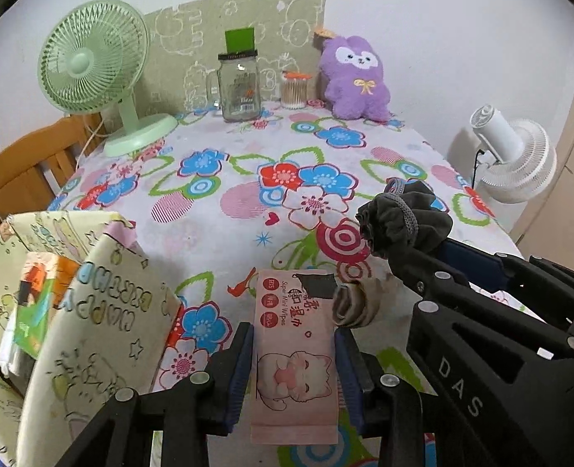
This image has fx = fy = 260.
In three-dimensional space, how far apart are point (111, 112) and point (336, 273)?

Roughly 679 millimetres.

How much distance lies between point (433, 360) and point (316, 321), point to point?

Roughly 69 millimetres.

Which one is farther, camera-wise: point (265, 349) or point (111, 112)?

Point (111, 112).

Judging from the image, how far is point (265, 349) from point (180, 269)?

Roughly 137 millimetres.

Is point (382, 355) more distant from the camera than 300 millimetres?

No.

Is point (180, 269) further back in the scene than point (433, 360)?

Yes.

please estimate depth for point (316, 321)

Roughly 120 millimetres.

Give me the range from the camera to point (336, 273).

Roughly 209 millimetres.

